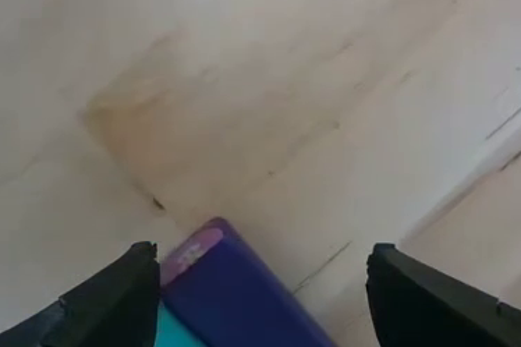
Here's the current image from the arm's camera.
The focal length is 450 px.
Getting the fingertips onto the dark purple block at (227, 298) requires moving 0.9 cm left, 1.1 cm down and 0.2 cm forward.
